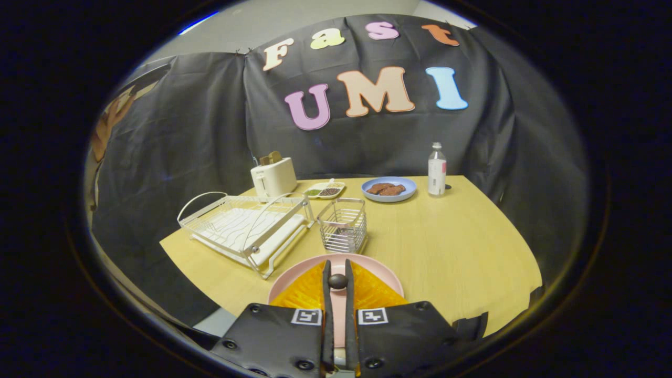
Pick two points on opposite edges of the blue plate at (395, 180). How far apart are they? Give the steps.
Actual span ≈ 20.1 cm
Opposite edges: (361, 189), (416, 189)
Span in the image = 416 - 361 = 55 px
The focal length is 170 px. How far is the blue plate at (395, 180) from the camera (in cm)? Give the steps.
Depth = focal length · actual span / span in the image = 170 · 20.1 / 55 = 62.1 cm
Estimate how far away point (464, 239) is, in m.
0.311
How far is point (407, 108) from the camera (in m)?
0.688
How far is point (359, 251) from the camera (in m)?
0.363
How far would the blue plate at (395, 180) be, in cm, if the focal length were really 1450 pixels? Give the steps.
Depth = focal length · actual span / span in the image = 1450 · 20.1 / 55 = 529.9 cm
